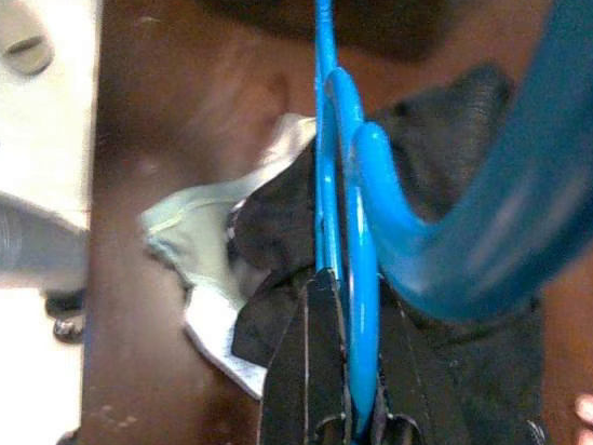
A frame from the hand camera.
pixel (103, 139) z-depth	25cm
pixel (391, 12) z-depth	33cm
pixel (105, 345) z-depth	21cm
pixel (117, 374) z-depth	21cm
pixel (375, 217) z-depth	6cm
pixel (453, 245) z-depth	5cm
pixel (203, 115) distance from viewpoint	27cm
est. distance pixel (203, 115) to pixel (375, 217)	23cm
